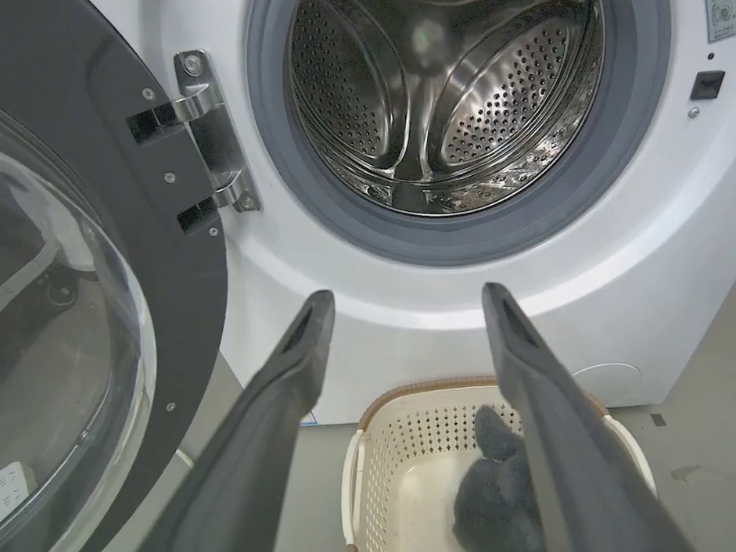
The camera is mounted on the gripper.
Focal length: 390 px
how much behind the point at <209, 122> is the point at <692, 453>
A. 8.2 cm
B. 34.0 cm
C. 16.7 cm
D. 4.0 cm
C
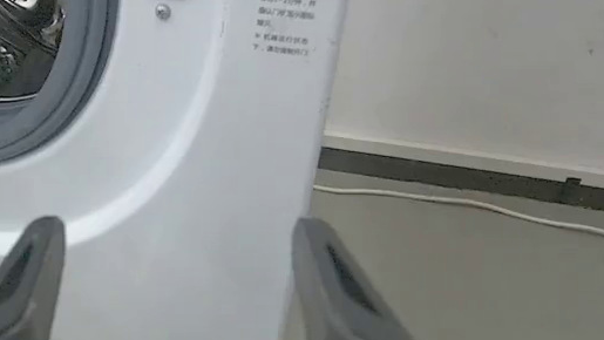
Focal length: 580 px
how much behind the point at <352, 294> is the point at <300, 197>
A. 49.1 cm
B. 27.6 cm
B
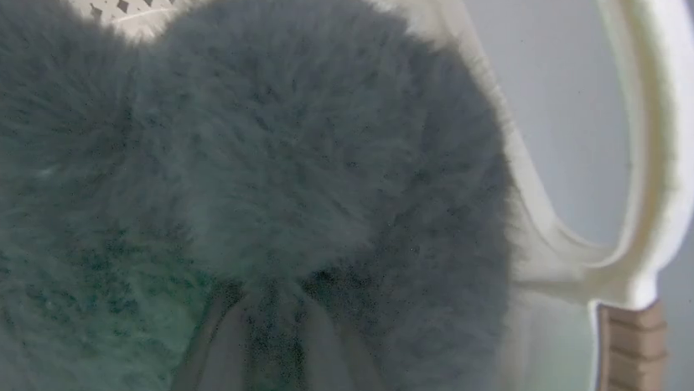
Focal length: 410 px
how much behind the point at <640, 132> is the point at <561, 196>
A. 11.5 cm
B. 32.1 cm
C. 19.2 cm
C
